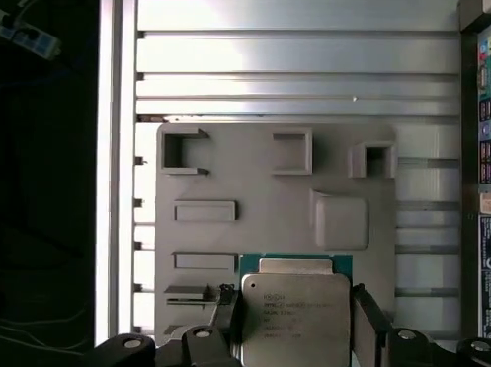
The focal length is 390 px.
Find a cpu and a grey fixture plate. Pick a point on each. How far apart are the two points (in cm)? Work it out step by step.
Cpu: pixel (295, 328), depth ≈ 14.9 cm
Grey fixture plate: pixel (255, 188), depth ≈ 35.6 cm
Gap across the image ≈ 5.1 cm
Depth gap = 35.6 - 14.9 = 20.7 cm
Distance = √(gap across the image² + depth gap²) = √(5.1² + 20.7²) = 21.3 cm
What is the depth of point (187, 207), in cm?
34.7
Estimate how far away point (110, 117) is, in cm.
36.7
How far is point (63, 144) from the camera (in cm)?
120.4
